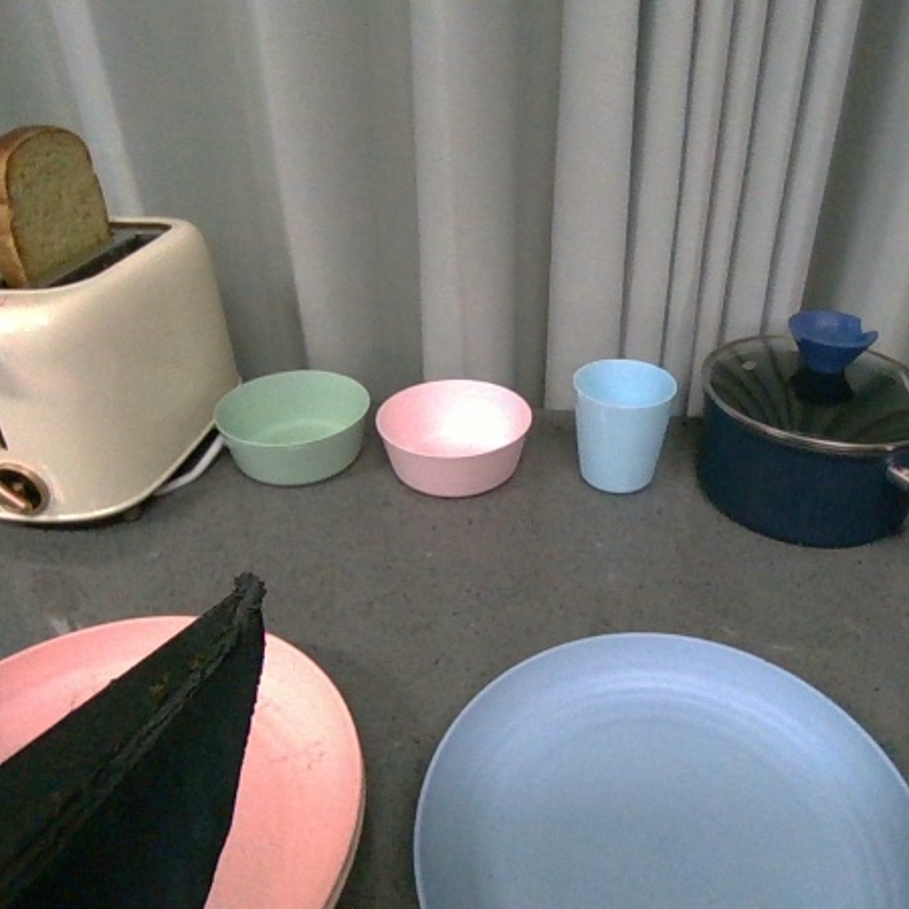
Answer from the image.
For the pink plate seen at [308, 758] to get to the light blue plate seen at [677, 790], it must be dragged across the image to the right.
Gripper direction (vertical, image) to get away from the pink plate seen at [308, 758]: up.
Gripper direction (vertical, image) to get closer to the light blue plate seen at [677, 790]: down.
